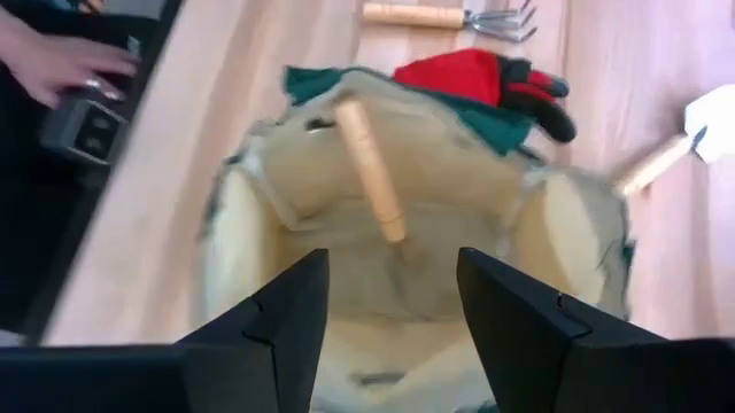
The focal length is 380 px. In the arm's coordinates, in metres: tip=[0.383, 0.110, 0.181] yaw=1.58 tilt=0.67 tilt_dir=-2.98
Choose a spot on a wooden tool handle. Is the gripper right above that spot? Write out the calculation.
Wooden tool handle: at (370, 169)
Going straight down, the gripper lands at: (408, 300)
Offset right in the picture ≈ -0.017 m
Offset up in the picture ≈ 0.061 m
Picture right, in the arm's axes = (cos(yaw), sin(yaw)) = (cos(1.58), sin(1.58)) = (-0.009, 1.000)
Picture up, in the arm's axes = (-sin(yaw), cos(yaw)) = (-1.000, -0.009)
Move = offset right × picture right + offset up × picture up = -0.017 × (-0.009, 1.000) + 0.061 × (-1.000, -0.009) = (-0.061, -0.018) m
New position = tip + move = (0.383, 0.110) + (-0.061, -0.018) = (0.322, 0.092) m
Distance to move = √((-0.061)² + (-0.018)²) = 0.064 m
Lined up (within 0.02 m)? 0.064 ≥ 0.02, so no
